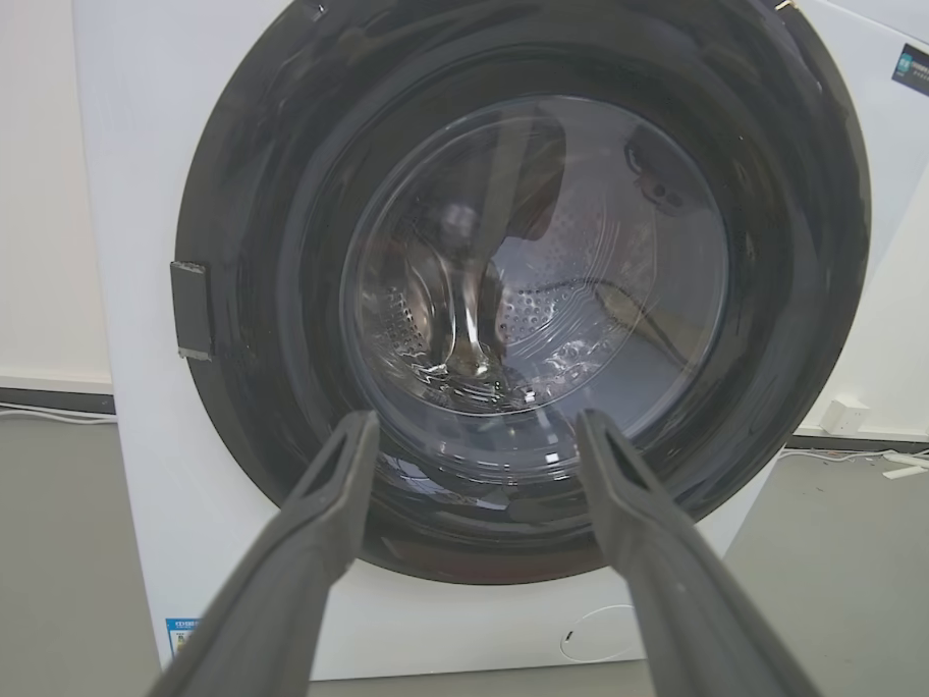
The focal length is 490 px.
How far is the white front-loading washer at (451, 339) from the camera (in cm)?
35.7
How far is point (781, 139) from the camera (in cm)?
31.7
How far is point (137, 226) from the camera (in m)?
0.30
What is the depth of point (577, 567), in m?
0.46
